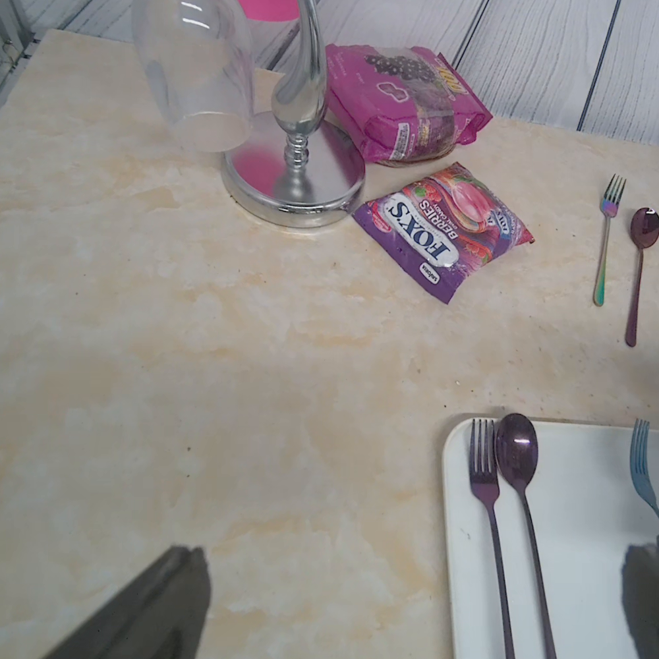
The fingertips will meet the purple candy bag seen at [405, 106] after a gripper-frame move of 1.1 cm right, 4.7 cm up and 42.1 cm forward.
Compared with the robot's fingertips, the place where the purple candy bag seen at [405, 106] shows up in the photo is higher.
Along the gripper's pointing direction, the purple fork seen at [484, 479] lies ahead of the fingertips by 17.9 cm.
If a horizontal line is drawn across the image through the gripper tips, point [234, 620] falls below it.
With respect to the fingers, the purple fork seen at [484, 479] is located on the right.
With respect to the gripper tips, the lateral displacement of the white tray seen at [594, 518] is 15.7 cm right.
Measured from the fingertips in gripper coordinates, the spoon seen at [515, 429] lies 9.4 cm right, 15.5 cm down and 20.3 cm forward.
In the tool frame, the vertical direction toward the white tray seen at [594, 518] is down.
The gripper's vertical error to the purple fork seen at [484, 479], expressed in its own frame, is 17.8 cm down.
